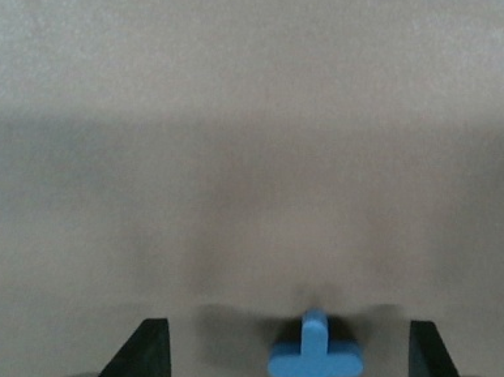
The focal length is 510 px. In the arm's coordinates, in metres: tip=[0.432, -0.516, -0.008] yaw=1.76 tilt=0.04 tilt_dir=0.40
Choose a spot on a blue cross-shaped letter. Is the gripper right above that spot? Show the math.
Blue cross-shaped letter: pixel (314, 360)
Where the gripper would land: (288, 357)
Gap right in the image ≈ 0.008 m
Gap up in the image ≈ -0.001 m
Image right, in the arm's axes = (cos(yaw), sin(yaw)) = (cos(1.76), sin(1.76)) = (-0.188, 0.982)
Image up, in the arm's axes = (-sin(yaw), cos(yaw)) = (-0.982, -0.188)
Move = gap right · image right + gap up · image up = 0.008 · (-0.188, 0.982) + (-0.001) · (-0.982, -0.188) = (-0.001, 0.008) m
Goal = tip + move = (0.432, -0.516) + (-0.001, 0.008) = (0.431, -0.508) m
Distance to move = √((-0.001)² + 0.008²) = 0.008 m
Lined up (within 0.02 m)? 0.008 < 0.02, so yes
